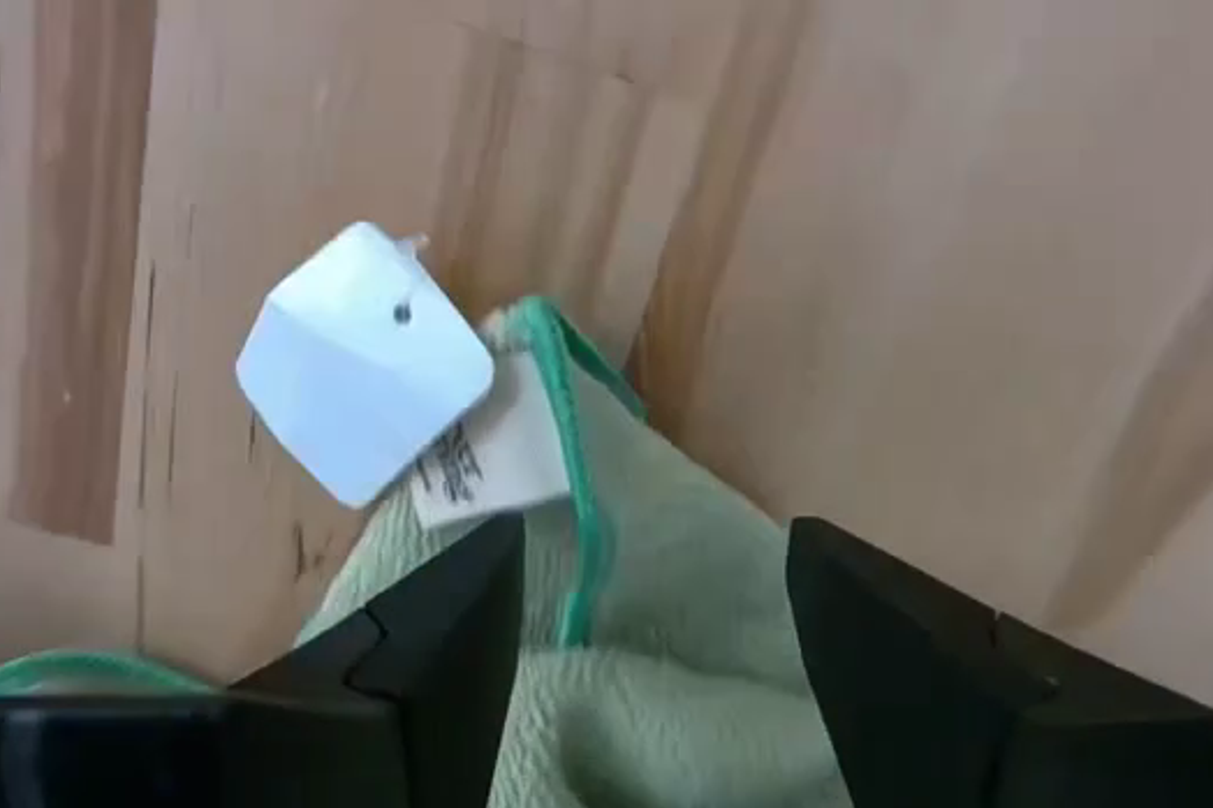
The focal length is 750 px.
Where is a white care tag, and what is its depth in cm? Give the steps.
Pixel: (491, 471)
Endpoints: (429, 449), (553, 423)
Apparent span = √((553 − 429)² + (449 − 423)²) = 127 px
Real span ≈ 2.0 cm
Distance = focal length × real span / apparent span = 750 × 2.0 / 127 = 11.8 cm
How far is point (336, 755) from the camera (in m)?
0.044
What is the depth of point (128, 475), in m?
0.142
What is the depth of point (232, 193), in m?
0.123
